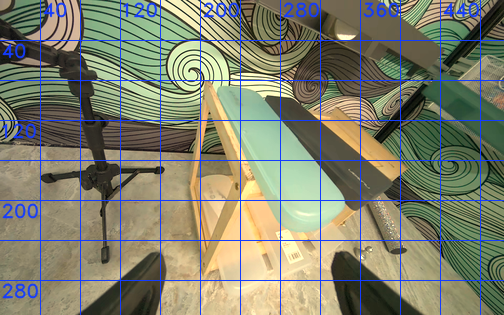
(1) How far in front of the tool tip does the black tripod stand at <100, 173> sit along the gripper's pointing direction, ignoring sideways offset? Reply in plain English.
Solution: The black tripod stand at <100, 173> is 170 mm ahead.
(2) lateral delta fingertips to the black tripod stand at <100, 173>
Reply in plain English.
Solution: That's 226 mm left.
